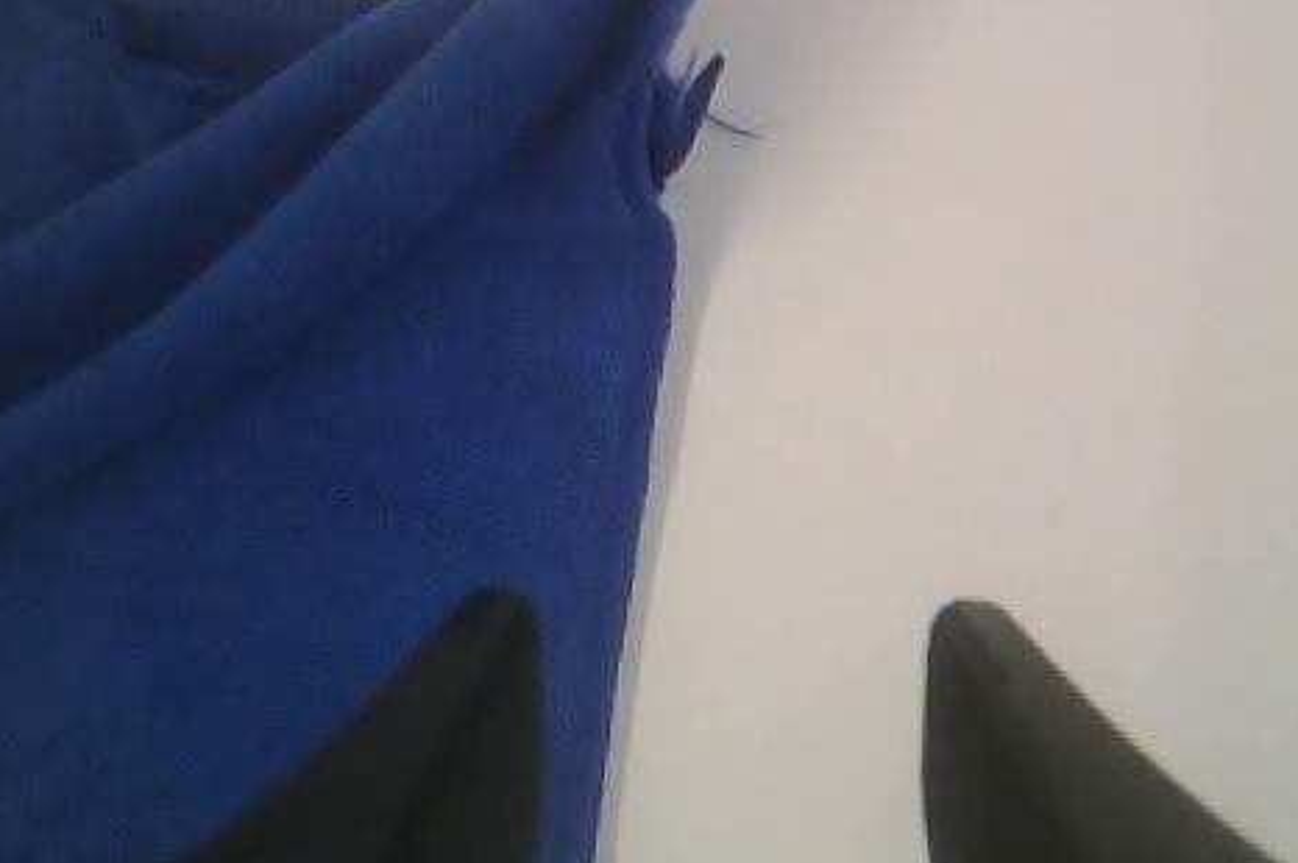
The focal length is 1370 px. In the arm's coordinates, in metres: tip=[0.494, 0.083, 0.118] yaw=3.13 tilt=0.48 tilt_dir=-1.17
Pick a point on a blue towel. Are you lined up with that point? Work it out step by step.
Blue towel: pixel (260, 296)
Where the gripper would land: (846, 579)
Error right in the picture ~ -0.099 m
Error up in the picture ~ 0.046 m
Picture right, in the arm's axes = (cos(yaw), sin(yaw)) = (cos(3.13), sin(3.13)) = (-1.000, 0.012)
Picture up, in the arm's axes = (-sin(yaw), cos(yaw)) = (-0.012, -1.000)
Move = error right * picture right + error up * picture up = -0.099 * (-1.000, 0.012) + 0.046 * (-0.012, -1.000) = (0.098, -0.047) m
Goal = tip + move = (0.494, 0.083) + (0.098, -0.047) = (0.592, 0.036) m
Length of the move = sqrt(0.098**2 + (-0.047)**2) = 0.109 m
Lined up (within 0.02 m)? 0.109 >= 0.02, so no
